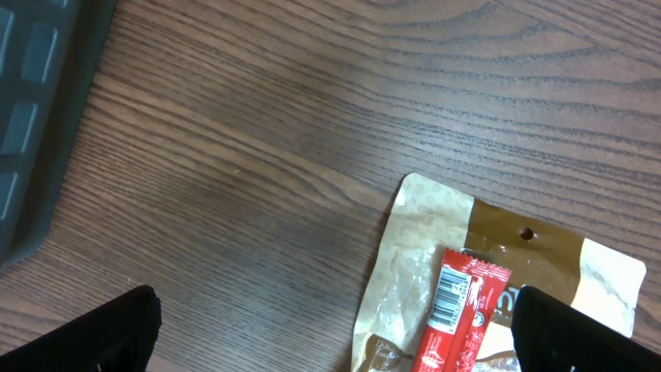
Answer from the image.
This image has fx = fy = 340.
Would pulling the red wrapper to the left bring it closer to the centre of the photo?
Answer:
yes
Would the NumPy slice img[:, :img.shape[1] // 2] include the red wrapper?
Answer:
no
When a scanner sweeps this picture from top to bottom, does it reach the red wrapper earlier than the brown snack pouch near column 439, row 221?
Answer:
no
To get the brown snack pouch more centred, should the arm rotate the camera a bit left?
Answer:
no
